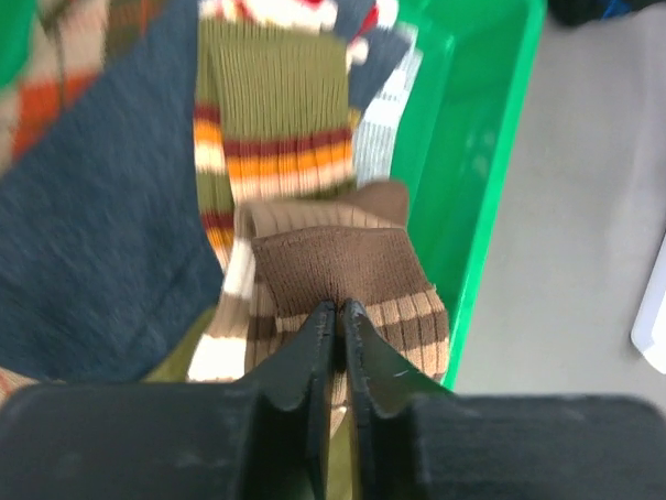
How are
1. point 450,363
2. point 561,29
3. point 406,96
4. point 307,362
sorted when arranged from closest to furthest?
1. point 307,362
2. point 450,363
3. point 406,96
4. point 561,29

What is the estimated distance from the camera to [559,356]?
1.113 ft

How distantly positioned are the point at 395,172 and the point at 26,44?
19.1cm

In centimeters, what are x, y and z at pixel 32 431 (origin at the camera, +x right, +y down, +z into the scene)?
(-2.3, 1.4, 3.3)

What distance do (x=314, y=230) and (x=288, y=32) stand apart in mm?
103

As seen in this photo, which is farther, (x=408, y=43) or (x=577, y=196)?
(x=577, y=196)

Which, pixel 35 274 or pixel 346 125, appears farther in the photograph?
pixel 346 125

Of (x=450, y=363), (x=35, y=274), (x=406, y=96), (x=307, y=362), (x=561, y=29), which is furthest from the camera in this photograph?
(x=561, y=29)

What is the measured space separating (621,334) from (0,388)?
438 millimetres

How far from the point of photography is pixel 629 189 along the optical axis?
0.375 m

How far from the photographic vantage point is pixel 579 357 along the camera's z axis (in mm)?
350

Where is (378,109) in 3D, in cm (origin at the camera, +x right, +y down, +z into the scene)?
(2.6, -8.3, 25.3)

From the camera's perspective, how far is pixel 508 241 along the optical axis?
0.314m

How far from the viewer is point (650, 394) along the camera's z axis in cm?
39.2

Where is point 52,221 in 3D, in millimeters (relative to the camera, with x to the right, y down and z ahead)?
(-115, -12, 175)

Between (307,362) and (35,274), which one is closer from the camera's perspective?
(307,362)

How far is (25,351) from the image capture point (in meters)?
0.168

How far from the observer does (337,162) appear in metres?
0.221

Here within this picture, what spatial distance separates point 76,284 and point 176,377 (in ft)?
0.197

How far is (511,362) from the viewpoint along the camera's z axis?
31.7 cm

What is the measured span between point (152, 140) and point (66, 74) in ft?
0.142

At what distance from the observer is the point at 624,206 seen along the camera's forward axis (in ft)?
1.223

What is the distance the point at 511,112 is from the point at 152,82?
182mm
